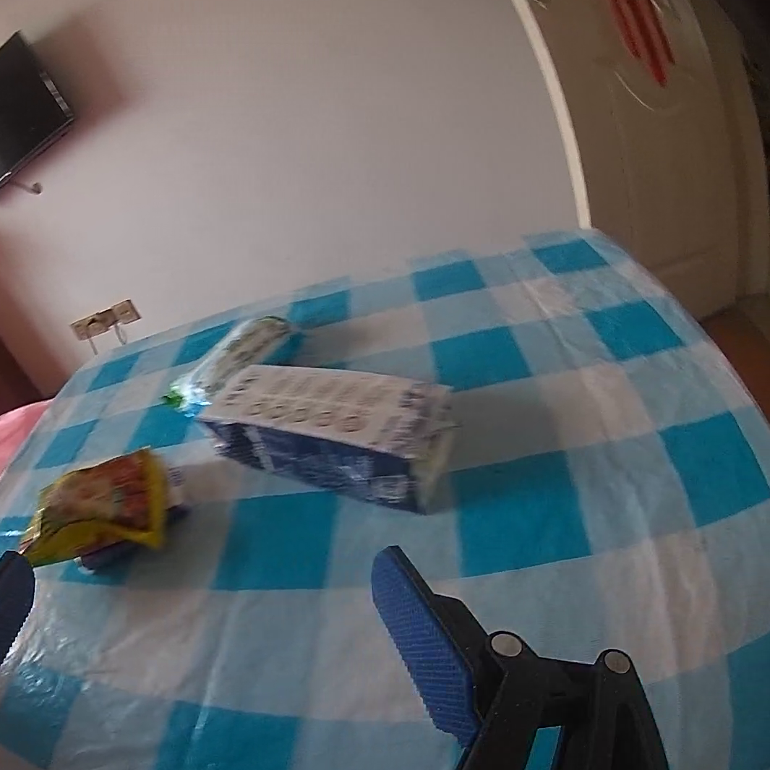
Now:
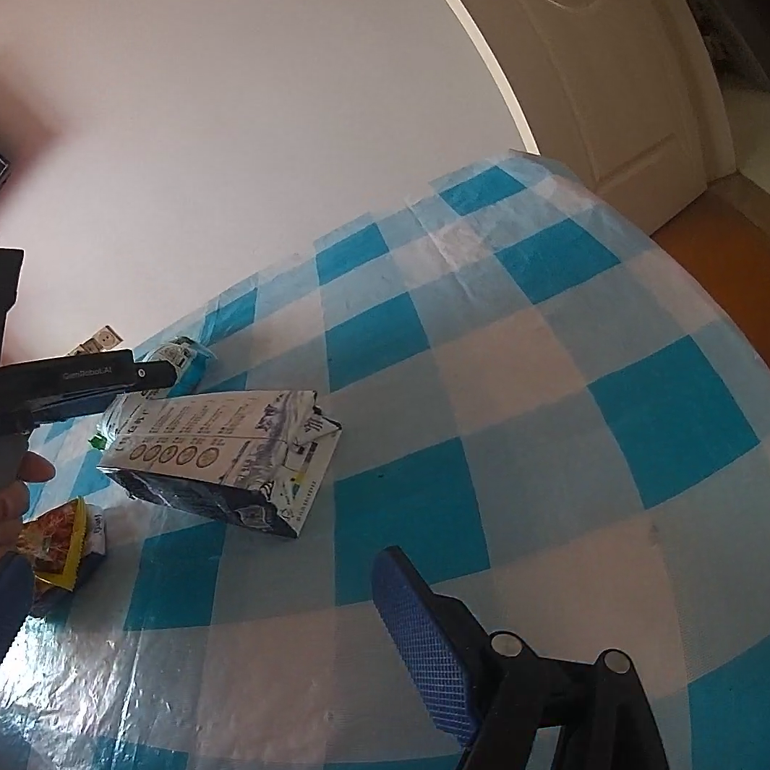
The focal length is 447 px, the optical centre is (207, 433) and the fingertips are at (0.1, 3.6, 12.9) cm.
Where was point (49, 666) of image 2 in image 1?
[100, 621]
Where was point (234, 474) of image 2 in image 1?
[386, 442]
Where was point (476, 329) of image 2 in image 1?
[571, 369]
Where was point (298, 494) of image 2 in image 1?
[426, 474]
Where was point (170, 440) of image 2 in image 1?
[297, 403]
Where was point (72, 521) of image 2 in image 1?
[144, 473]
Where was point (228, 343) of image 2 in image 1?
[321, 332]
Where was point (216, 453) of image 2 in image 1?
[360, 422]
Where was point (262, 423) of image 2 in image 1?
[406, 403]
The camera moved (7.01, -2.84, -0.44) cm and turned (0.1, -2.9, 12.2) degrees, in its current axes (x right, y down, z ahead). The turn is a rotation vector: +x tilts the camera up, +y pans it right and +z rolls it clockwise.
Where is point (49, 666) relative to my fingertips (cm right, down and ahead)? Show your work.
Same point in image 1: (100, 621)
Lens distortion: too large to triangulate
Depth ≈ 22.6 cm
Right of the camera ≈ -9.3 cm
Down from the camera ≈ 13.8 cm
Offset = (right, down, depth) - fingertips = (-9.3, 13.8, 22.6) - (0.1, 3.6, 12.9) = (-9.4, 10.2, 9.7) cm
Would the fingertips close on that exact spot? no
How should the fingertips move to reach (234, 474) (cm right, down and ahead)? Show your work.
Same point in image 1: (386, 442)
Lens distortion: small
Without the rotation = (386, 442) rotated by (-0.1, 2.9, -12.2) degrees = (411, 402)
Disparity in x = 411 - 234 = 177 px
Pixels from centre = 411 - 207 = 204 px
Depth = (focal length × move right - pixels from centre × move ahead) / disparity = (447 × 7.01 - 204 × (-0.44)) / 177 = (3133.47 - (-89.76)) / 177 = 3223.23 / 177 = 18.2 cm
Right of the camera = (x - centre x) × depth / focal length = (234 - 207) × 18.2 / 447 = 1.1 cm
Down from the camera = (y - centre y) × depth / focal length = (474 - 433) × 18.2 / 447 = 1.7 cm
Offset = (right, down, depth) - fingertips = (1.1, 1.7, 18.2) - (0.1, 3.6, 12.9) = (1.0, -1.9, 5.3) cm
Would the fingertips close on that exact spot? no
